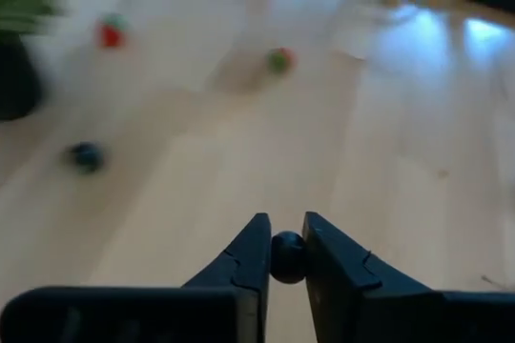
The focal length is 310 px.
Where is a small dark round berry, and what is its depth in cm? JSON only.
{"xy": [287, 257], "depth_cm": 9.2}
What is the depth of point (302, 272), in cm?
9.3
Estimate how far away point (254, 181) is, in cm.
26.1
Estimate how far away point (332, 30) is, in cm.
38.9
